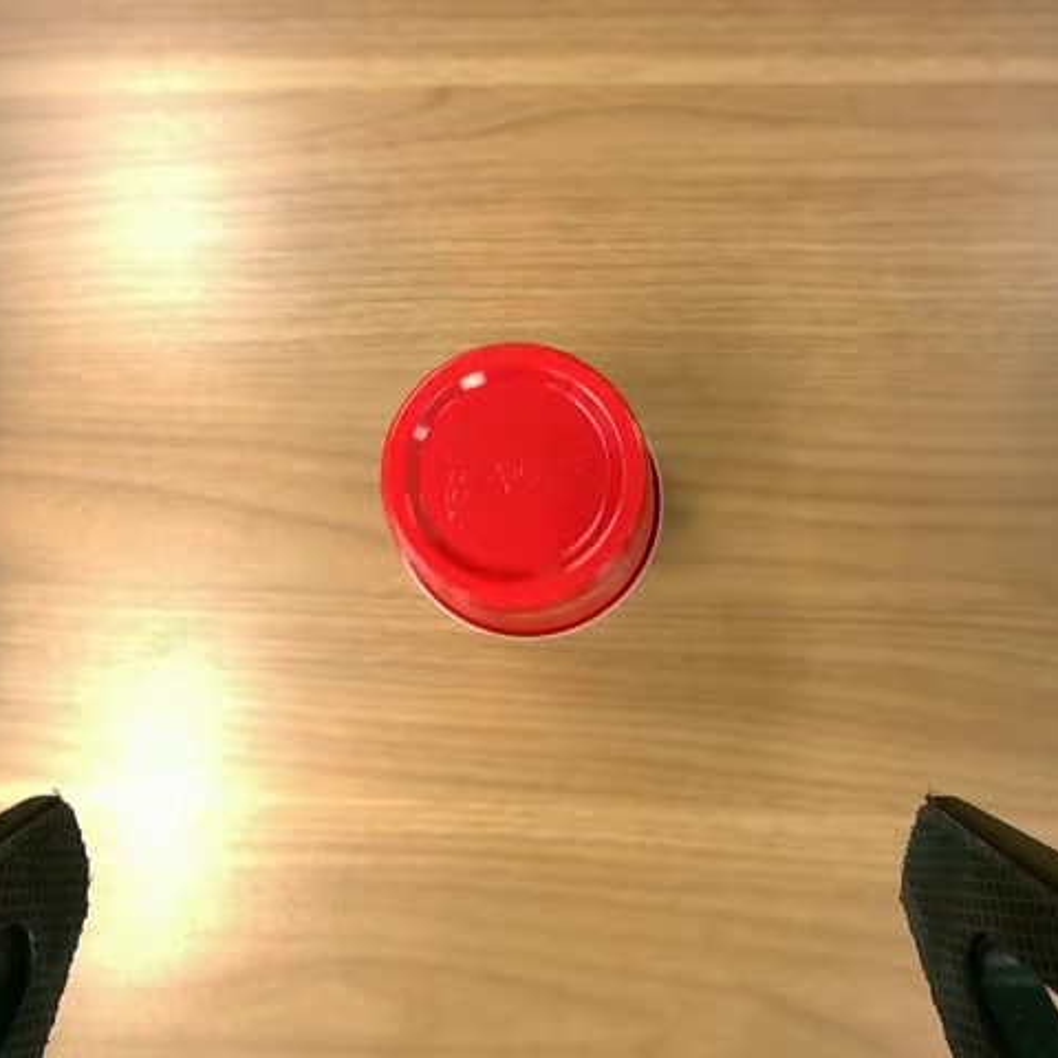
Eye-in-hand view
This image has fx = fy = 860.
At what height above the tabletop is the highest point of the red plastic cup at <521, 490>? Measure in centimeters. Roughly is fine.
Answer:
~12 cm
